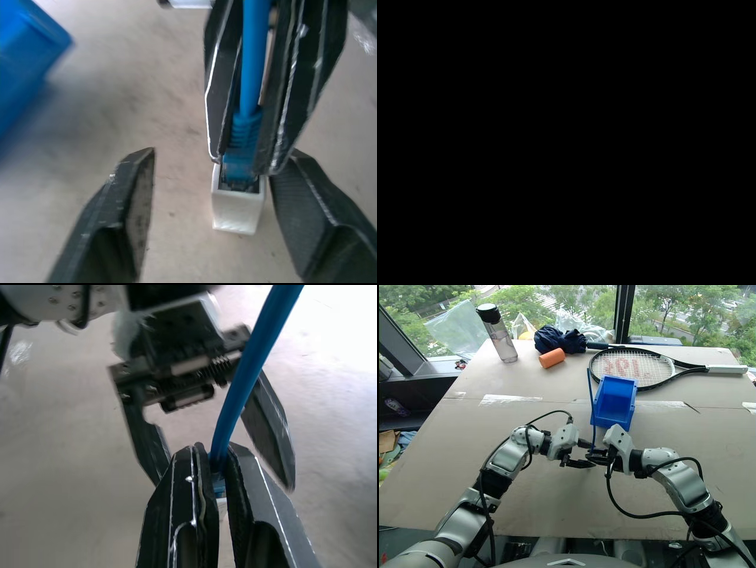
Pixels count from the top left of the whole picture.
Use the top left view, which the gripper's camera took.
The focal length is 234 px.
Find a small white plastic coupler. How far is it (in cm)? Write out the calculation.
Position in the image: (236, 207)
Opposite edges: (211, 196), (263, 206)
Size in pixels = √((263 - 211)² + (206 - 196)²) = 53 px
Actual size ≈ 1.9 cm
Distance = focal length · actual size / size in pixels = 234 · 1.9 / 53 = 8.4 cm
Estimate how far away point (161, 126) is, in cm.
15.2
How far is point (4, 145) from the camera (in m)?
0.14
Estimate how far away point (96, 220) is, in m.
0.06
